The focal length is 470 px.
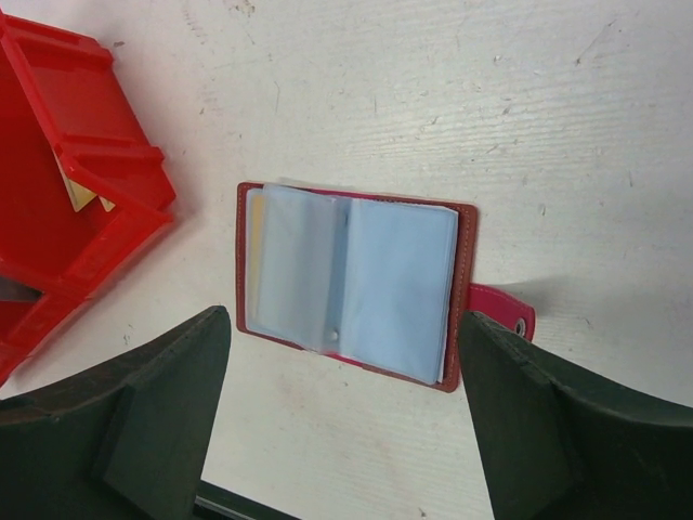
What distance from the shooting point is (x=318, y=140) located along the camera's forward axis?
28.2 centimetres

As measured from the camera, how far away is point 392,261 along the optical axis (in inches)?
10.22

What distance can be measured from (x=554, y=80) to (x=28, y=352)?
1.566ft

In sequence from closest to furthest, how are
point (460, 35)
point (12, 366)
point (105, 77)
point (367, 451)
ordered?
point (460, 35) → point (367, 451) → point (105, 77) → point (12, 366)

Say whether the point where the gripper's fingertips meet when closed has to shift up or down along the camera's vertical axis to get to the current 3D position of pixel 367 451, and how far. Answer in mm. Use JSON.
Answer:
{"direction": "down", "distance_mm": 104}

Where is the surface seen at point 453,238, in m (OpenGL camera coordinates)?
(0.055, 0.011, -0.241)

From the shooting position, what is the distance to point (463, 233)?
0.24 meters

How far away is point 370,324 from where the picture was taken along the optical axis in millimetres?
272

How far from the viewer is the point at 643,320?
0.21 meters

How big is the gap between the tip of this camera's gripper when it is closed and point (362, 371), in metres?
0.15

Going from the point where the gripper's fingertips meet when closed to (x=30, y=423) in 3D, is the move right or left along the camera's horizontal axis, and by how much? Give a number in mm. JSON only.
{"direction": "left", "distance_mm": 37}

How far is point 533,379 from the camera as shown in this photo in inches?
3.48

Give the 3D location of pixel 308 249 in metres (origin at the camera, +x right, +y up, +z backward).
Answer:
(-0.023, 0.006, -0.284)

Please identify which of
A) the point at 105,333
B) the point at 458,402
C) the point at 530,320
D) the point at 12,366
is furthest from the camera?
the point at 12,366

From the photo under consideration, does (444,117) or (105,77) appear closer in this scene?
(444,117)

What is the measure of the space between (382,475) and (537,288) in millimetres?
155

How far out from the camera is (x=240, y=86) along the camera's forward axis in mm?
304

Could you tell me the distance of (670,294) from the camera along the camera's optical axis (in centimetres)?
20.5

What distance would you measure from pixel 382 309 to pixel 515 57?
0.14 meters

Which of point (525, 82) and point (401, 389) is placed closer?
point (525, 82)

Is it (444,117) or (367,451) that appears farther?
(367,451)

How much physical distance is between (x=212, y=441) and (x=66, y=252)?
0.19 meters

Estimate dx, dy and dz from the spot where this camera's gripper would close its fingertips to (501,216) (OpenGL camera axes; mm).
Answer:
(80, 40, -87)

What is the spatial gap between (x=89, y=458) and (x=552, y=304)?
0.21 meters

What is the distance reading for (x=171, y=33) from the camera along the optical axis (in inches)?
12.85

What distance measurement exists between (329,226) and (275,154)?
63 mm

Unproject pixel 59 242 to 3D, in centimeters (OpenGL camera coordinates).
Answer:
(-22.7, 1.4, -37.0)
